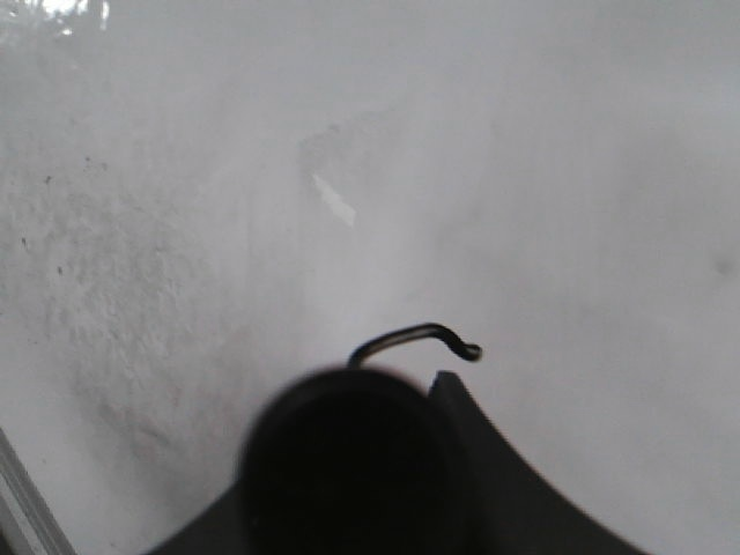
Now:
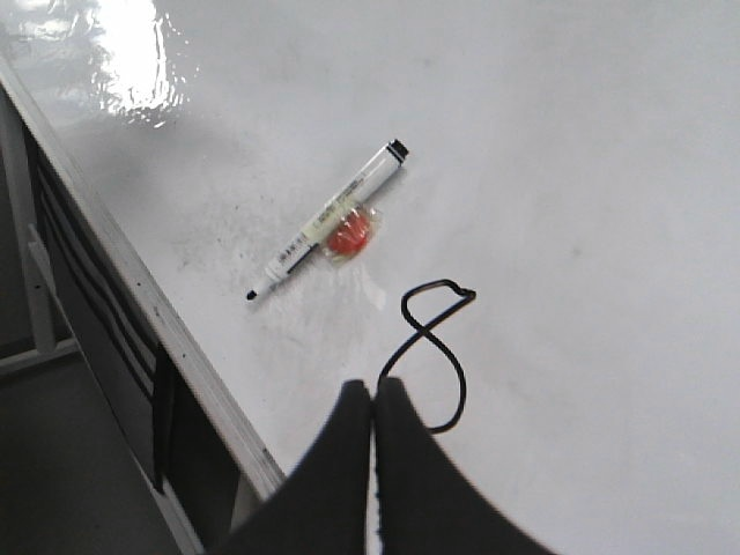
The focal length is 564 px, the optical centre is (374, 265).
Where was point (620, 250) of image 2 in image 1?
out of view
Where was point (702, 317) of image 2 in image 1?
out of view
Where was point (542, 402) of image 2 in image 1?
out of view
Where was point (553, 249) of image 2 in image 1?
[663, 262]
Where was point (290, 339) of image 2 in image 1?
[150, 432]
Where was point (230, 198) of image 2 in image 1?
[37, 163]
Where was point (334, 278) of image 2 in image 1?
[221, 315]
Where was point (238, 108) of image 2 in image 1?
out of view
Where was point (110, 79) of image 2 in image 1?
out of view
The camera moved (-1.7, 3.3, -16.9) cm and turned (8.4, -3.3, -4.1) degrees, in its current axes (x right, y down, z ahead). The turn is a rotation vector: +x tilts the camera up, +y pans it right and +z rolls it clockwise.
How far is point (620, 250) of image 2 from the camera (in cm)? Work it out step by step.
In image 1: out of view, so can't triangulate
Depth by eye ≈ 28.8 cm
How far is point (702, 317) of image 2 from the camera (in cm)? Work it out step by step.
In image 1: out of view, so can't triangulate
Depth by eye ≈ 26.3 cm
